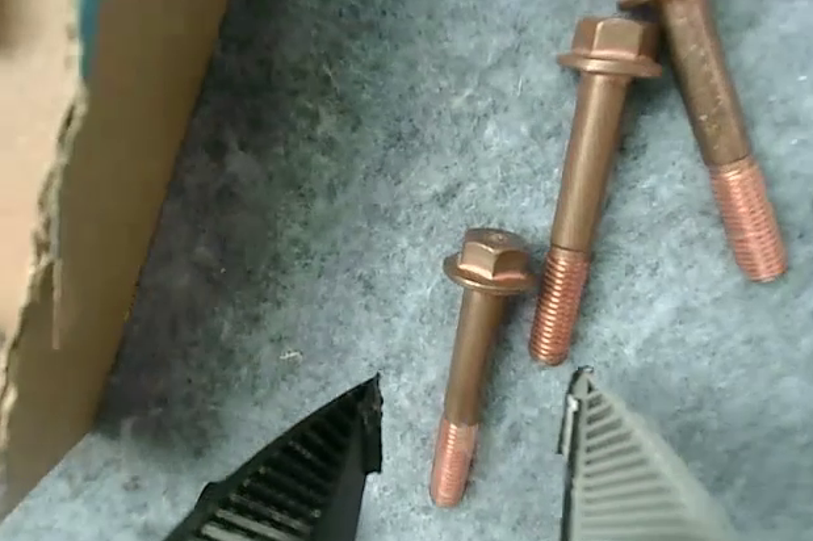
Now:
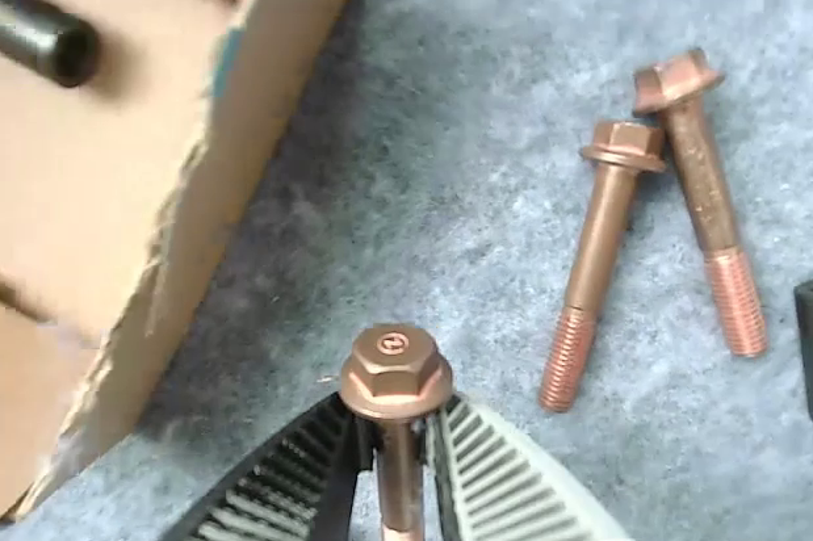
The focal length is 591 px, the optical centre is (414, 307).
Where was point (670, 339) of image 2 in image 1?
[673, 269]
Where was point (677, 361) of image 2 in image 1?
[681, 293]
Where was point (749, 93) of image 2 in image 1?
out of view
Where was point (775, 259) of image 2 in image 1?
[791, 165]
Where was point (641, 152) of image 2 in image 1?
[632, 55]
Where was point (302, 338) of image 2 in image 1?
[257, 311]
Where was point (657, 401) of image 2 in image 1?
[662, 339]
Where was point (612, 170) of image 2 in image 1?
[598, 80]
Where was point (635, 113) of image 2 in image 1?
[621, 6]
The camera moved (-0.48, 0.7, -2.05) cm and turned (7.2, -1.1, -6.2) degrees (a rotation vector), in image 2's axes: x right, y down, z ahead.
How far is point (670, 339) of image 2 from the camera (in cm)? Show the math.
Match in image 1: (673, 269)
Lens distortion: small
Without the rotation = (673, 269) rotated by (-7.2, 1.1, 6.2) degrees = (686, 372)
Parallax in y = 372 - 339 = 33 px
Pixels from centre = 372 - 307 = 65 px
Depth = (focal length * move down - pixels from centre * move ahead) / parallax = (591 * 0.7 - 65 * (-2.05)) / 33 = (413.7 - (-133.25)) / 33 = 546.95 / 33 = 16.6 cm
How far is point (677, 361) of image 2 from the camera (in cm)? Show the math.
Match in image 1: (681, 293)
Lens distortion: small
Without the rotation = (681, 293) rotated by (-7.2, 1.1, 6.2) degrees = (693, 398)
Parallax in y = 398 - 361 = 37 px
Pixels from centre = 398 - 307 = 91 px
Depth = (focal length * move down - pixels from centre * move ahead) / parallax = (591 * 0.7 - 91 * (-2.05)) / 37 = (413.7 - (-186.55)) / 37 = 600.25 / 37 = 16.2 cm
